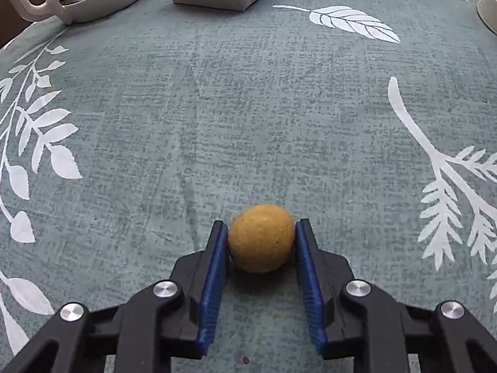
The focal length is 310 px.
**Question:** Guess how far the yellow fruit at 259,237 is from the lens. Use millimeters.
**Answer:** 108mm

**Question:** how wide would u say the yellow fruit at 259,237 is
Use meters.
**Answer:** 0.024m

